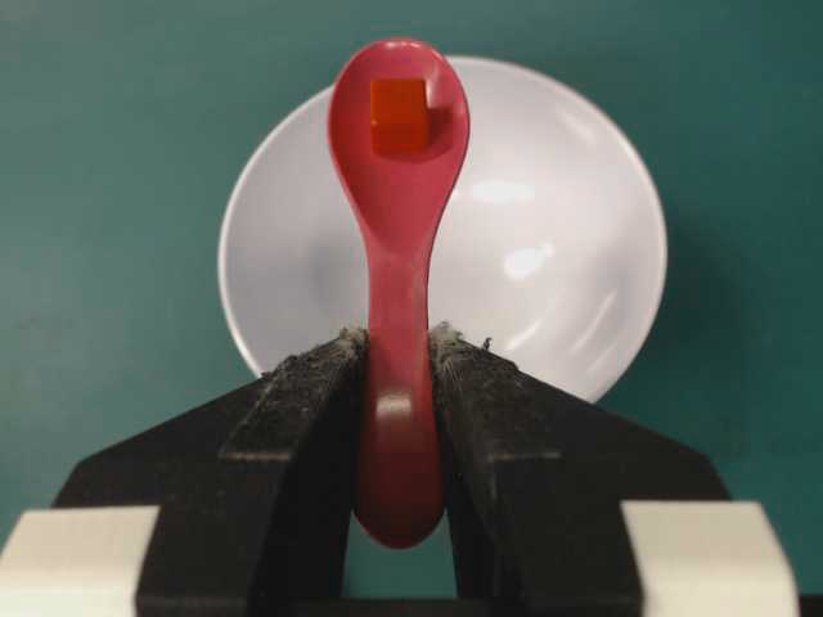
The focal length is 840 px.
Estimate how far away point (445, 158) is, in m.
0.171
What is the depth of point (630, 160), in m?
0.293
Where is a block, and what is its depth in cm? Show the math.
Position in the image: (397, 113)
Opposite edges: (401, 79), (401, 156)
Span in the image = 156 − 79 = 77 px
Actual span ≈ 1.5 cm
Distance = focal length × actual span / span in the image = 840 × 1.5 / 77 = 16.4 cm
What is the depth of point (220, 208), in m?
0.375
